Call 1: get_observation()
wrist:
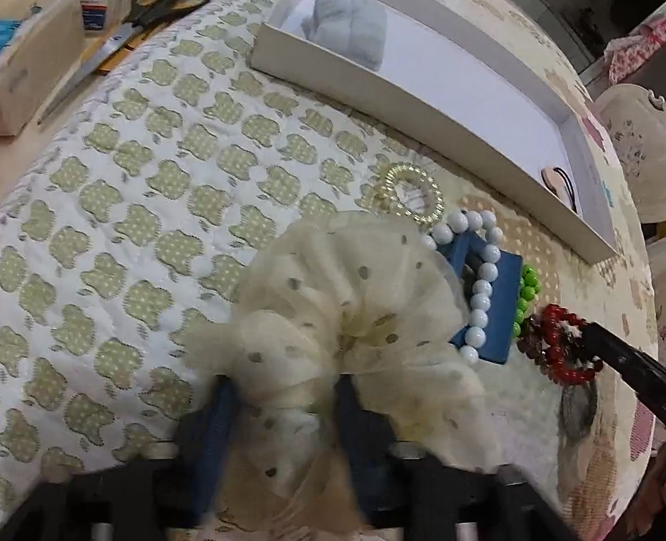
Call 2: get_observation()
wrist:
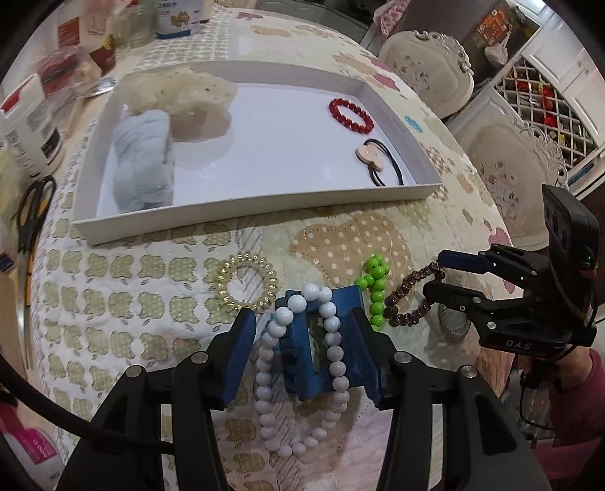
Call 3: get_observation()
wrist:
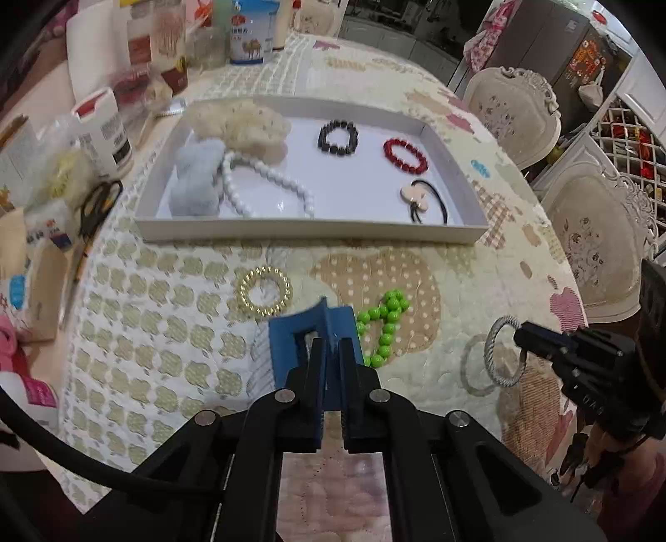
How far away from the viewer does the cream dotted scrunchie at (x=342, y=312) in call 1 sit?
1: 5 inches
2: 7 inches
1: 5 inches
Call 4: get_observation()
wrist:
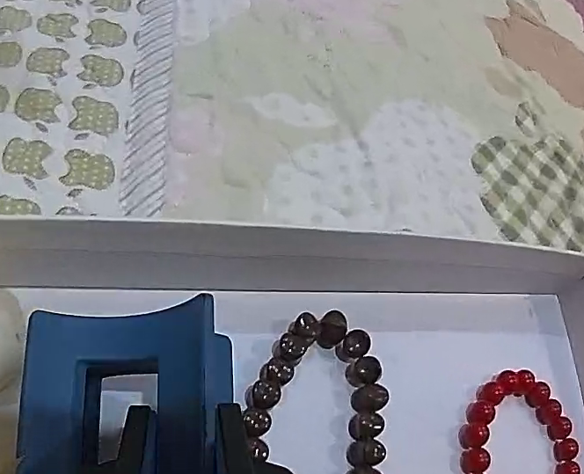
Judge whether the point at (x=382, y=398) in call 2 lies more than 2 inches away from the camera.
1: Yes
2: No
1: Yes
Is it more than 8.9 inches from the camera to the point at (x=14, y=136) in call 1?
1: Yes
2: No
2: No
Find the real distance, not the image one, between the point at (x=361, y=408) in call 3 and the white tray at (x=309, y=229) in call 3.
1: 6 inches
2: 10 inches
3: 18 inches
1: 6 inches
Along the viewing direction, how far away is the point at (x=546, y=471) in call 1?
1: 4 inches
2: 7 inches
2: 7 inches
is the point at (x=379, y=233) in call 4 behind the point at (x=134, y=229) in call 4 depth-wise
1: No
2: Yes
2: Yes
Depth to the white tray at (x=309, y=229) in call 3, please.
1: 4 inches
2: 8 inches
2: 8 inches
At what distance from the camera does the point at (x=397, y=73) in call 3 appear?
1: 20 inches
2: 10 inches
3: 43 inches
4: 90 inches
1: 20 inches
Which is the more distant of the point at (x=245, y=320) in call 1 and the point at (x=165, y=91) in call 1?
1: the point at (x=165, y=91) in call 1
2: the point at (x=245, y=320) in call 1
1: the point at (x=165, y=91) in call 1
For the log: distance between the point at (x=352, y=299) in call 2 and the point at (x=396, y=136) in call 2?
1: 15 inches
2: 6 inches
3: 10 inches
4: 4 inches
3: 10 inches
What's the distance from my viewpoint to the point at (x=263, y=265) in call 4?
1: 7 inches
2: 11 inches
1: 7 inches
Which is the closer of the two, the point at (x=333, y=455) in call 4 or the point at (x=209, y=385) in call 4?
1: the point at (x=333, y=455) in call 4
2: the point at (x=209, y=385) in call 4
2: the point at (x=209, y=385) in call 4
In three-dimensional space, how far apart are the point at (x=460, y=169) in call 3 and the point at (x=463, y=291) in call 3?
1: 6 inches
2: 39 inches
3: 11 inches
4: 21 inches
1: 6 inches
